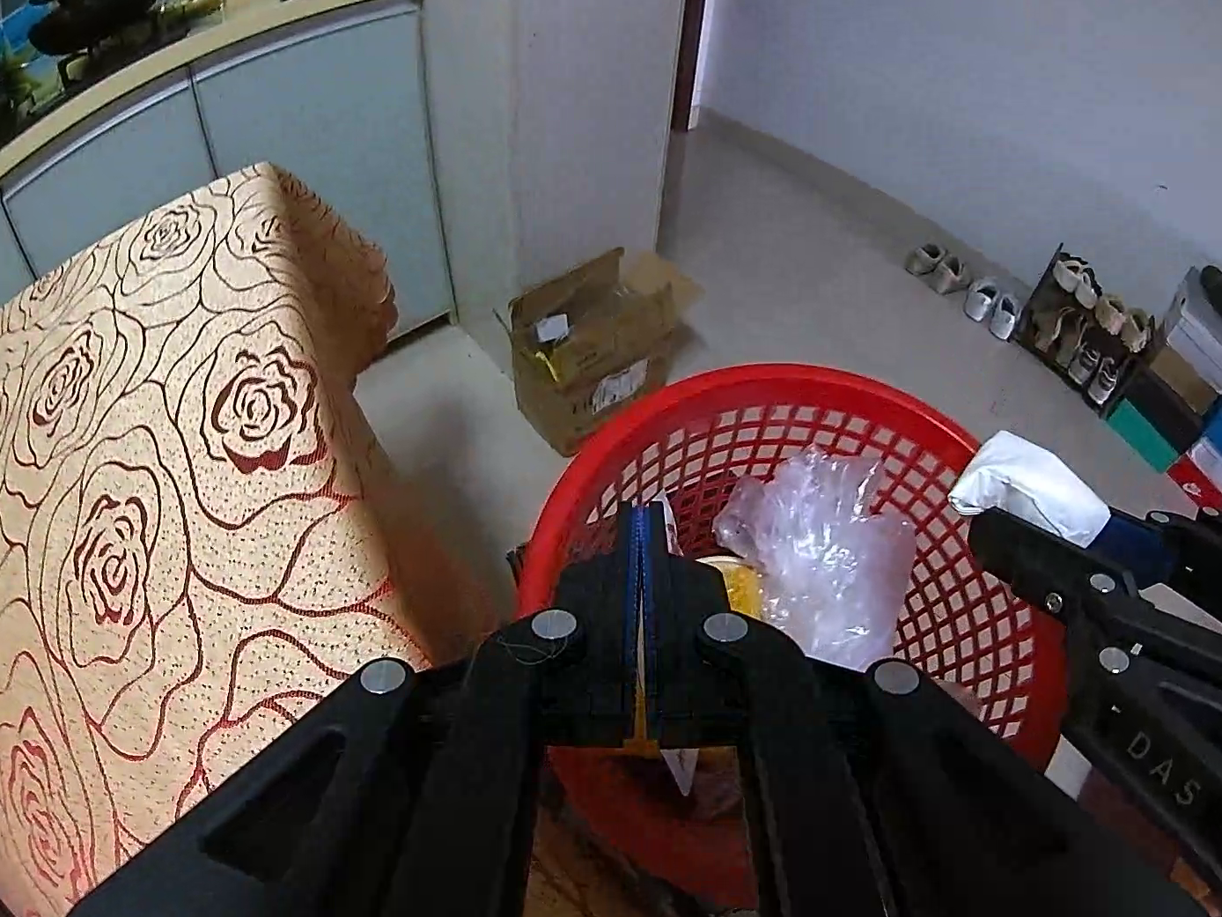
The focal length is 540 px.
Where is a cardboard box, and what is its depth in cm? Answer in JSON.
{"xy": [617, 313], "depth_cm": 90.8}
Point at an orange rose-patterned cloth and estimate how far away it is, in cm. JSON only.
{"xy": [231, 308], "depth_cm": 21.2}
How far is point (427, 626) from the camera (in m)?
0.146
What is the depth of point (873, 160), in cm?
163.3
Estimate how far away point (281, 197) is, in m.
0.304
